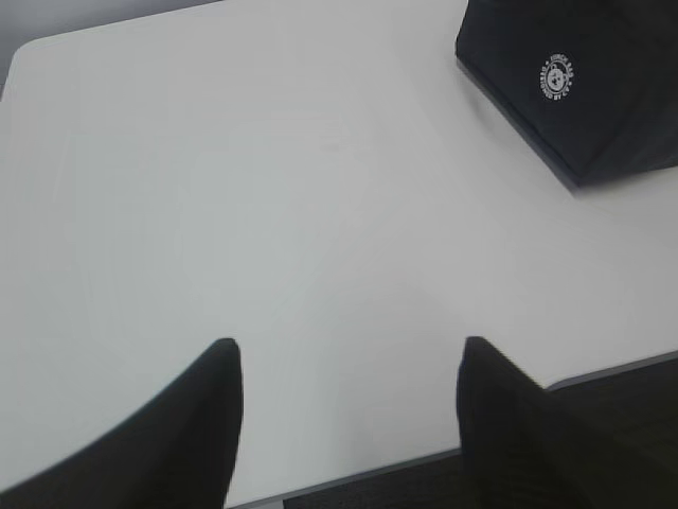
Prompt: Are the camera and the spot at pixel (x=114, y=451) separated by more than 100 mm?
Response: no

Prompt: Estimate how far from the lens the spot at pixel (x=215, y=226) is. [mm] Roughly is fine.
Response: 374

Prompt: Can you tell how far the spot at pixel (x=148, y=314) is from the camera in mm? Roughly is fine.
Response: 335

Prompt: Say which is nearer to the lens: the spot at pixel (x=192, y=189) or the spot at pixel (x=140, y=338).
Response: spot at pixel (x=140, y=338)

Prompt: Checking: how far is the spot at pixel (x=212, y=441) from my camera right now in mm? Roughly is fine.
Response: 95

